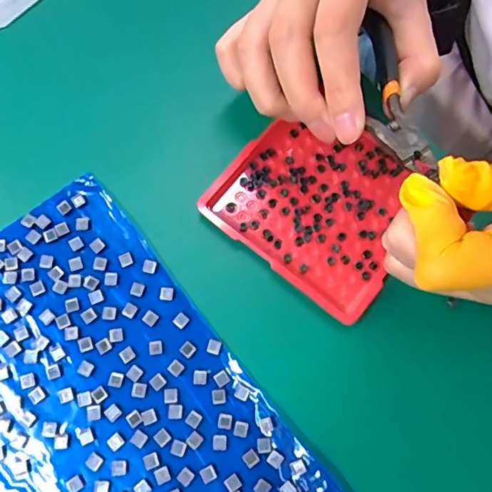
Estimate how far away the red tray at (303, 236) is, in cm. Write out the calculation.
Edges: (229, 165), (383, 284)
Physical size ≈ 10.5 cm
Size in pixels = √((383 - 229)² + (284 - 165)²) = 195 px
Focal length ≈ 480 px
Distance from the camera = focal length · physical size / size in pixels = 480 · 10.5 / 195 = 25.8 cm
